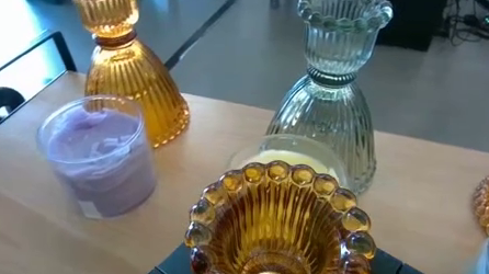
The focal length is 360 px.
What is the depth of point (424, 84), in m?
2.040
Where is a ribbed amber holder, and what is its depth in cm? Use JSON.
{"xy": [280, 241], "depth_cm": 9.5}
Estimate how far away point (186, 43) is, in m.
2.394
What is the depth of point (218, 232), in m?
0.084
